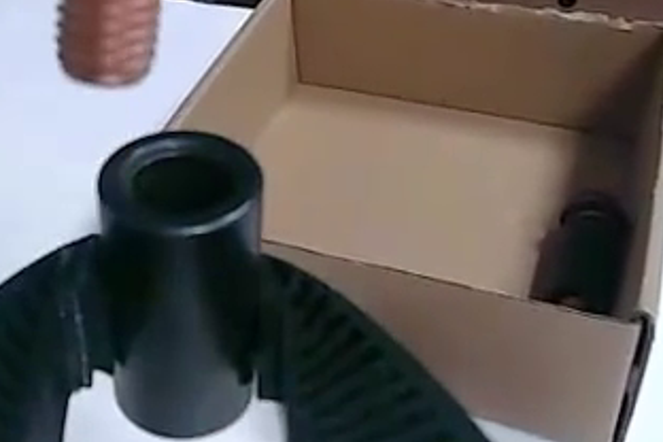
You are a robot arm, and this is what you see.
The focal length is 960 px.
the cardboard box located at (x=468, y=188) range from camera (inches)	14
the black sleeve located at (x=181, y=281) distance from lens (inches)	5
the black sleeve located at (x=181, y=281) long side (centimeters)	4
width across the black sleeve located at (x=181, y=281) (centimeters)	2
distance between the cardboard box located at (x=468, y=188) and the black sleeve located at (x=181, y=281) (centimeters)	26
